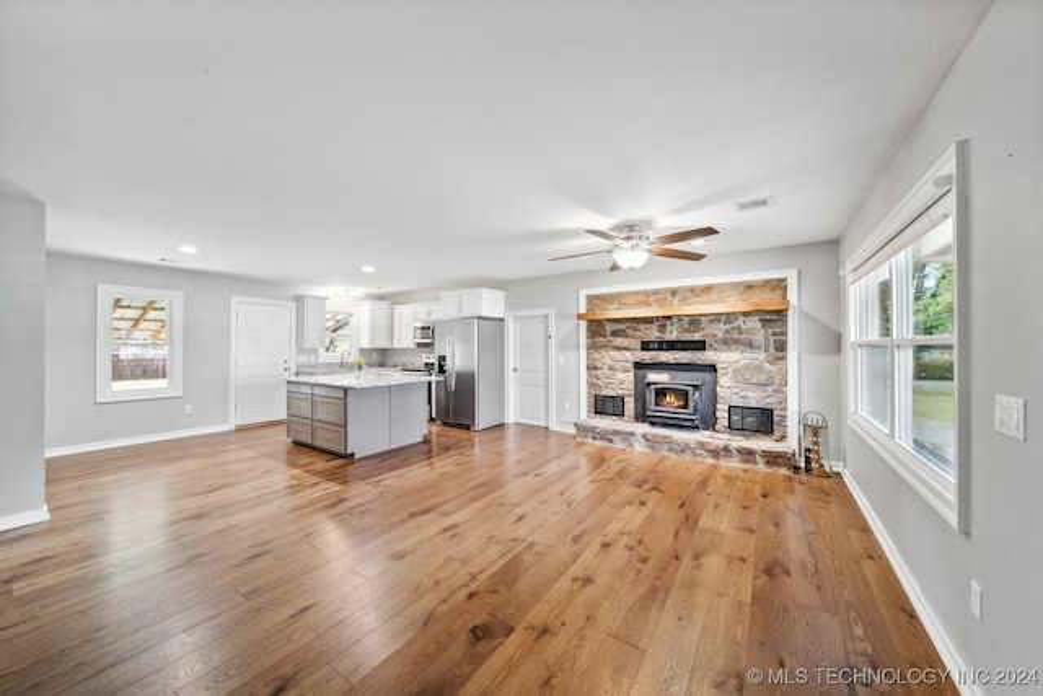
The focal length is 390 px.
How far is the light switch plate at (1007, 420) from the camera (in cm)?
125.5
